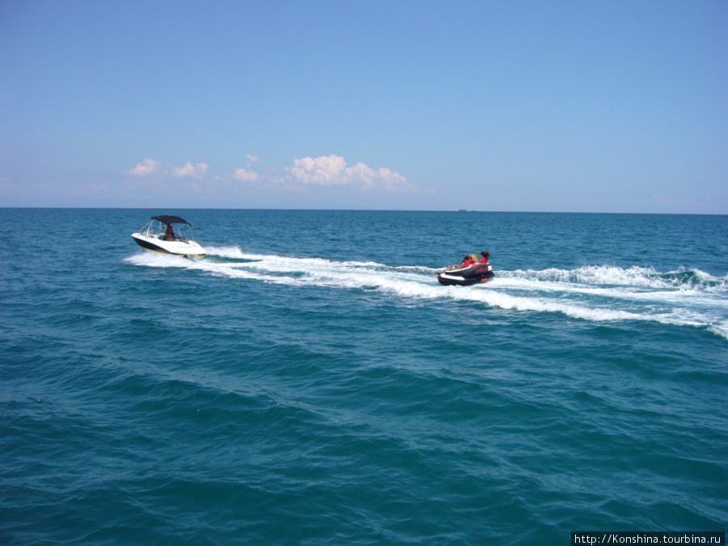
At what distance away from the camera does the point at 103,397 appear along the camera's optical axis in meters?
12.5

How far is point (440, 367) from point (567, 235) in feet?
208

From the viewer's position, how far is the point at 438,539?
7262 mm

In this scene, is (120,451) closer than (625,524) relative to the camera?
No

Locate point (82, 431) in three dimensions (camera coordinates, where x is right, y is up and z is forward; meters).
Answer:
(-6.64, -3.75, 10.75)

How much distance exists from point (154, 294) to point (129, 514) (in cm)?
1978

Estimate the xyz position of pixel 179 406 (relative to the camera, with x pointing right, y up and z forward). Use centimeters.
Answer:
(-481, -349, 1188)

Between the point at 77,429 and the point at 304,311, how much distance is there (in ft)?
38.8

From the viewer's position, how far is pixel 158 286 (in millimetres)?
28250

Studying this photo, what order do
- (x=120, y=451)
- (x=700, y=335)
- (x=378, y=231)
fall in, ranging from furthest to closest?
(x=378, y=231) → (x=700, y=335) → (x=120, y=451)

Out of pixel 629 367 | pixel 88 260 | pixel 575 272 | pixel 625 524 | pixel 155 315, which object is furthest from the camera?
pixel 88 260

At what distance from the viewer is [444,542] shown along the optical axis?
284 inches

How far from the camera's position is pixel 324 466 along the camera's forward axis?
30.2 ft

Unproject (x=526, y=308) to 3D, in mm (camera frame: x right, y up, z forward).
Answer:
(7660, -1681, 21484)

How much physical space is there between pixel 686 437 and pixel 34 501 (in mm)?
13341

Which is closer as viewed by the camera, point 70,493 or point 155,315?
point 70,493

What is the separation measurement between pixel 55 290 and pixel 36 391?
16.2 meters

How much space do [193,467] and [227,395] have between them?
126 inches

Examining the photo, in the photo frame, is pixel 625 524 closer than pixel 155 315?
Yes

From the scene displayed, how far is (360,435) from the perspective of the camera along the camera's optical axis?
10297 mm

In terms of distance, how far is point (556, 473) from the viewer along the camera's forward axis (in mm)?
8906

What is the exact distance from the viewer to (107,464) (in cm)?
940

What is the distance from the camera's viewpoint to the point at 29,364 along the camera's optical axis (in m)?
15.0
